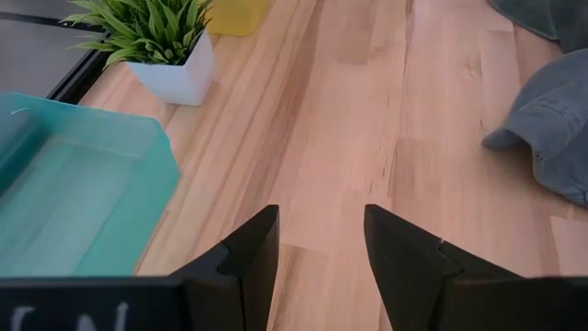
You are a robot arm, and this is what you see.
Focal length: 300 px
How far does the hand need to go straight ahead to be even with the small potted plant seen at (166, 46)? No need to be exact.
It's 0.21 m.

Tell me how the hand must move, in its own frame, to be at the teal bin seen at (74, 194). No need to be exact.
Measured from the fingertips in the gripper's own frame, the teal bin seen at (74, 194) lies 0.24 m to the left, 0.07 m down and 0.18 m forward.

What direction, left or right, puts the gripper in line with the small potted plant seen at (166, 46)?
For the small potted plant seen at (166, 46), it's left.

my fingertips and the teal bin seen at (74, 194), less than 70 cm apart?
Yes

